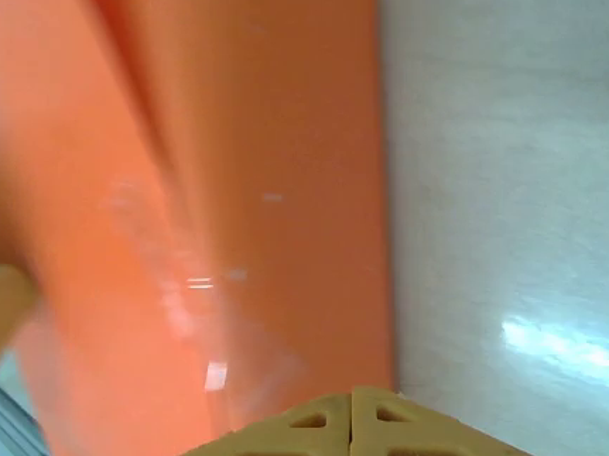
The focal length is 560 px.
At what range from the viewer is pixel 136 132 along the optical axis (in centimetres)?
11.5

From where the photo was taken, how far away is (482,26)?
129 mm

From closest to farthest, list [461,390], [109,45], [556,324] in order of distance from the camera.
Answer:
[109,45] < [556,324] < [461,390]

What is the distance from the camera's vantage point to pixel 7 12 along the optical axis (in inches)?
5.46

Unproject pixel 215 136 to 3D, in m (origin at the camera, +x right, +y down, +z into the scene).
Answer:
(-0.017, -0.018, 0.112)

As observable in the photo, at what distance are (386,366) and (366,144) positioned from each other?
7.4 cm

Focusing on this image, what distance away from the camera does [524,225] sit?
137 millimetres

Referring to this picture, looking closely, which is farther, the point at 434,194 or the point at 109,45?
the point at 434,194

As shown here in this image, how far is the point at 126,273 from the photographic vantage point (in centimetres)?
14.2

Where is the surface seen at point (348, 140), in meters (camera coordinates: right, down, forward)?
(0.011, -0.022, 0.141)

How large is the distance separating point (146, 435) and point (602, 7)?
167 mm

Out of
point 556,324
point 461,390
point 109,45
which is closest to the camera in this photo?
point 109,45

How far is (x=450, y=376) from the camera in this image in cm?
17.1

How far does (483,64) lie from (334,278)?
0.07 m

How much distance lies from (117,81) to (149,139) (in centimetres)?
1.3

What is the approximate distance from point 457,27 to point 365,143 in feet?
0.12

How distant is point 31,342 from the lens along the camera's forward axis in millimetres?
223

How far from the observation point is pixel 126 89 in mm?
113

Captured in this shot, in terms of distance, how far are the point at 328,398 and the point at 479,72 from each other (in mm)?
89

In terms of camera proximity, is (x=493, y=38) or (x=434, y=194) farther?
(x=434, y=194)

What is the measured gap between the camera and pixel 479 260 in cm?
15.0

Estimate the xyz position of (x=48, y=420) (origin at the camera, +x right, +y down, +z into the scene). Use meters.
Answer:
(-0.107, 0.081, 0.245)

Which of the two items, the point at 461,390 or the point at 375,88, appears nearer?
the point at 375,88
